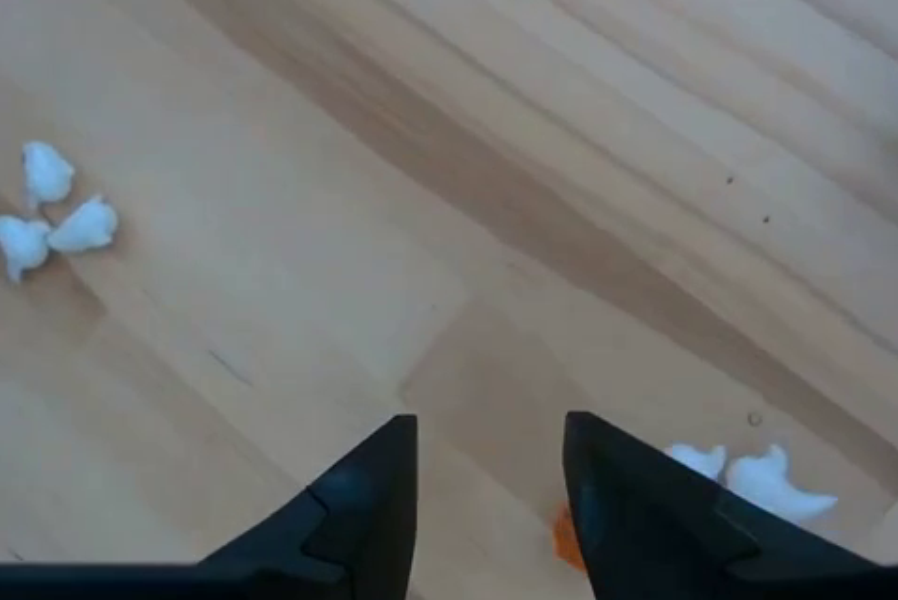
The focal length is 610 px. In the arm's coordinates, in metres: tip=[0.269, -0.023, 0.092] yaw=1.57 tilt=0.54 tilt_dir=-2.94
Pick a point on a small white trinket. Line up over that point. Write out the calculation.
Small white trinket: pixel (21, 234)
Where the gripper would land: (504, 435)
Gap right in the picture: about -0.178 m
Gap up in the picture: about 0.074 m
Picture right, in the arm's axes = (cos(yaw), sin(yaw)) = (cos(1.57), sin(1.57)) = (0.001, 1.000)
Picture up, in the arm's axes = (-sin(yaw), cos(yaw)) = (-1.000, 0.001)
Move = gap right * picture right + gap up * picture up = -0.178 * (0.001, 1.000) + 0.074 * (-1.000, 0.001) = (-0.074, -0.178) m
Target = tip + move = (0.269, -0.023) + (-0.074, -0.178) = (0.195, -0.201) m
Length of the move = sqrt((-0.074)^2 + (-0.178)^2) = 0.193 m
Lined up before the move (within 0.02 m)? 0.193 >= 0.02, so no
